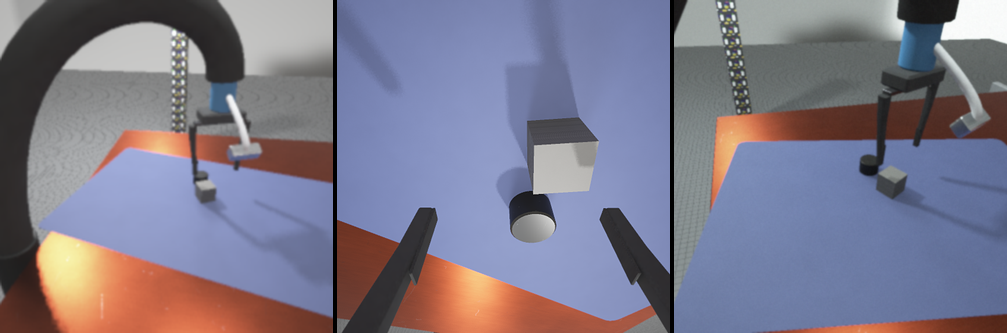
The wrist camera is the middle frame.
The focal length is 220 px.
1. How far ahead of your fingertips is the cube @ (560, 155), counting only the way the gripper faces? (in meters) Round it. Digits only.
0.02
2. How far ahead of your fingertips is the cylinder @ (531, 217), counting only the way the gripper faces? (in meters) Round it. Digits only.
0.03
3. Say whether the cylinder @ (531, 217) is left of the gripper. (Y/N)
N.
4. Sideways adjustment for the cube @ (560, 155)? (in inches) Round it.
1 right
